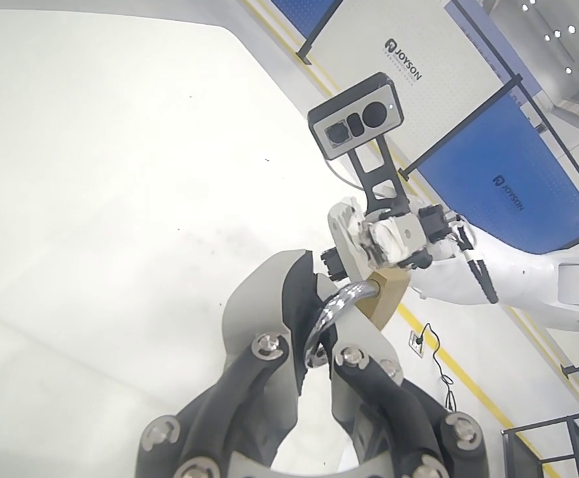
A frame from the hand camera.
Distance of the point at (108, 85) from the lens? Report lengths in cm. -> 39.8
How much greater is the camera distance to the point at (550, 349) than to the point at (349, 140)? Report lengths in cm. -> 299.5
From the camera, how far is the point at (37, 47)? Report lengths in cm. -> 36.2
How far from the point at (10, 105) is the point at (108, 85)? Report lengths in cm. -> 11.6
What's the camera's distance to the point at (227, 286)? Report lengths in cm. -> 33.9
